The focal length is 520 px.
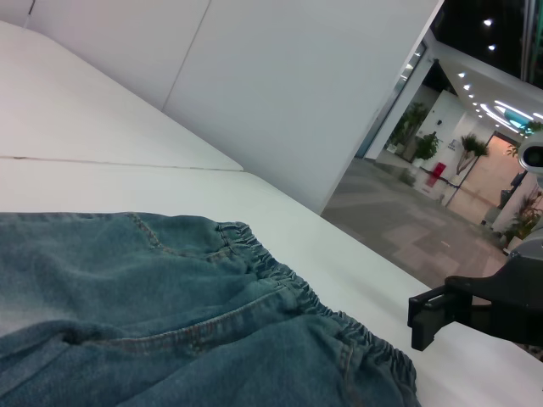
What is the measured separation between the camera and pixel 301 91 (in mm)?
923

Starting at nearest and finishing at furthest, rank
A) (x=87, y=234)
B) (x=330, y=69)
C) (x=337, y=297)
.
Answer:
(x=87, y=234) → (x=337, y=297) → (x=330, y=69)

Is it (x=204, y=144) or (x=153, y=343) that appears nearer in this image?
(x=153, y=343)

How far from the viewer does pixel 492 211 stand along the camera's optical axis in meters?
5.053

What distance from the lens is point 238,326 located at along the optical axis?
0.367 meters

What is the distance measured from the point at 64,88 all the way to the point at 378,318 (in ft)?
1.972

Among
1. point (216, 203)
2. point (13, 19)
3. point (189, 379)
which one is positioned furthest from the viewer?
point (13, 19)

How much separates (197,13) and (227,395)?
2.799 ft

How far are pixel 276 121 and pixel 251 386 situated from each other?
677mm

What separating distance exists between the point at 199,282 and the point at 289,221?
0.338 metres

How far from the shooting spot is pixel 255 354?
351 millimetres

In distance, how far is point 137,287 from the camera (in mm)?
371

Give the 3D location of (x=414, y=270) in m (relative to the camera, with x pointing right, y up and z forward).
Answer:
(0.817, -0.357, 2.863)

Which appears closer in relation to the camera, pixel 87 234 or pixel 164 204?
pixel 87 234

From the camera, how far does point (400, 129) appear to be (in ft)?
17.470

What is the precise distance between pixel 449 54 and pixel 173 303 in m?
5.310

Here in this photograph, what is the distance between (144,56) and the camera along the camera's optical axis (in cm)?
105.5

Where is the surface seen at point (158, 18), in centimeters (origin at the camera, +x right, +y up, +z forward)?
(-21.5, 37.5, 103.6)

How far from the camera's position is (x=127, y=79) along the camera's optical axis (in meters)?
1.075

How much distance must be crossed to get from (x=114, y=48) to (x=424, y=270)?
2356 millimetres

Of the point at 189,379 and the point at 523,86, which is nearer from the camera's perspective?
the point at 189,379

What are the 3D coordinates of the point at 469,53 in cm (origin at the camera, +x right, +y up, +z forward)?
(192.5, 144.7, 494.5)

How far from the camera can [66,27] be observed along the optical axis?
1128mm
